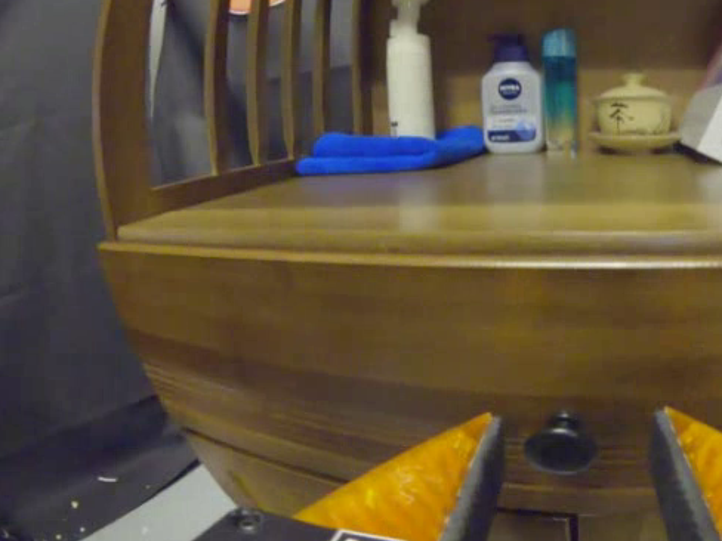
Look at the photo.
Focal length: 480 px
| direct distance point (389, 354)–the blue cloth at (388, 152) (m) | 0.343 |
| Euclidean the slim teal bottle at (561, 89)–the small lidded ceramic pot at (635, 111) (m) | 0.099 |
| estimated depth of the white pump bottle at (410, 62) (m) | 0.494 |
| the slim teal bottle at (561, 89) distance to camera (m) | 0.467 |
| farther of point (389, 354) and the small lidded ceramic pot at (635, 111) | small lidded ceramic pot at (635, 111) |
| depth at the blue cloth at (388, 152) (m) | 0.464 |
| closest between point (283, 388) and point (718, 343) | point (718, 343) |
